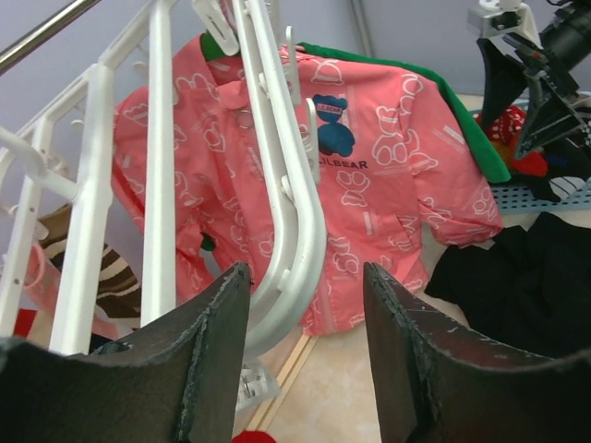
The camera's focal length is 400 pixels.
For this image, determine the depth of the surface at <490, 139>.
61.4 centimeters

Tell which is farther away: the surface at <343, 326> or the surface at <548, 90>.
the surface at <343, 326>

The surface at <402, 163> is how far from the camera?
41.4 centimeters

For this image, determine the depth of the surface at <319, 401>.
59.9 centimeters

